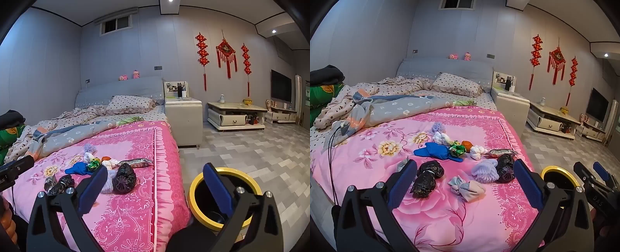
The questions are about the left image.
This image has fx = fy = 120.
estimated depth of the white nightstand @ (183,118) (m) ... 1.39
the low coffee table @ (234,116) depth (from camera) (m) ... 1.78
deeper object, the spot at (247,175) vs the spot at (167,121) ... spot at (167,121)
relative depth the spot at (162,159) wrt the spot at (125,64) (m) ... -1.80
